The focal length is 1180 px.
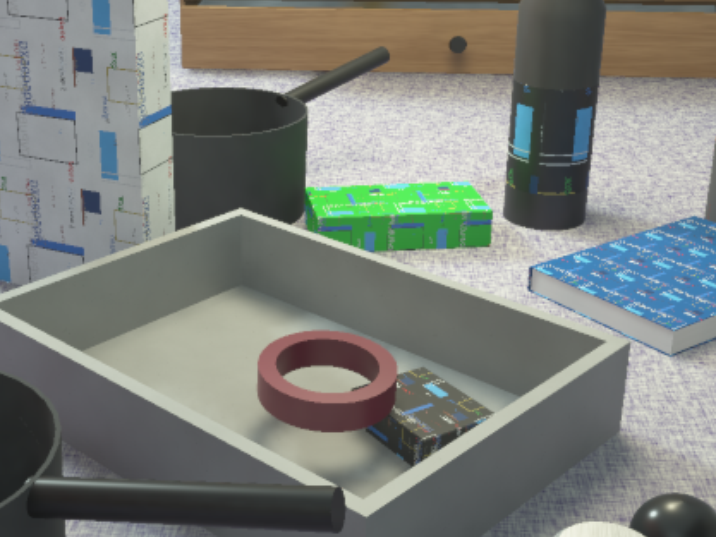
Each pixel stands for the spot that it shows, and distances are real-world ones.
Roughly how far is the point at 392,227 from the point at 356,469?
0.414 metres

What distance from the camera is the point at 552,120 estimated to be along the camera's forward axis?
123.7 centimetres

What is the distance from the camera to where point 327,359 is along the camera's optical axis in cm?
90.8

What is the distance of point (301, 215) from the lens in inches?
51.23

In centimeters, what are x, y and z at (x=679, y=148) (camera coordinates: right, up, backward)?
(41.3, 15.6, -156.7)

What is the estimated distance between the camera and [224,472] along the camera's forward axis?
29.15 inches

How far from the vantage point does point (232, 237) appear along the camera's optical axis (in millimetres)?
1095

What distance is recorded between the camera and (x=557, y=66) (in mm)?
1214

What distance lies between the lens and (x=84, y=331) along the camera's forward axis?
0.983 meters

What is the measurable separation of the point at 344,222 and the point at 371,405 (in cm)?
39.0

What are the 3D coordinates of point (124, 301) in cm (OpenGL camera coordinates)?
(-20.3, -2.9, -100.9)

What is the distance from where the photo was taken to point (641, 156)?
153.1 cm

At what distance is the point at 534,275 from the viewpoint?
1.129 meters

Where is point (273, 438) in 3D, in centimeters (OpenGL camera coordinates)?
(-6.2, -12.6, -87.2)
